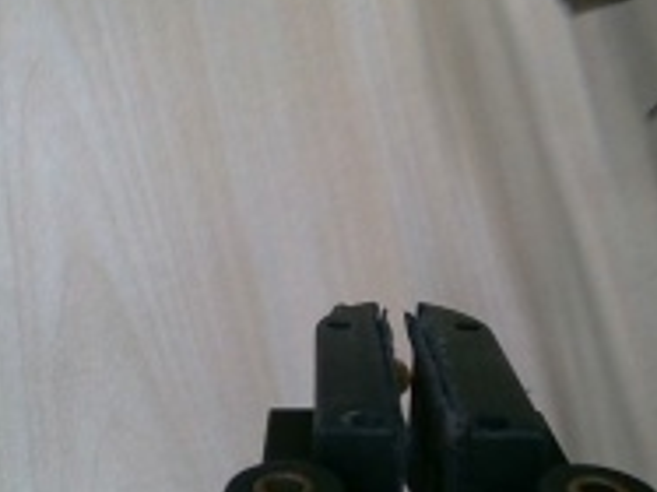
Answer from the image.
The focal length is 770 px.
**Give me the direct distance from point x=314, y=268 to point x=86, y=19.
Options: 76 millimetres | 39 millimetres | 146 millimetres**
76 millimetres

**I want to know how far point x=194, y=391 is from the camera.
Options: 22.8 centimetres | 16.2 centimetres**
16.2 centimetres

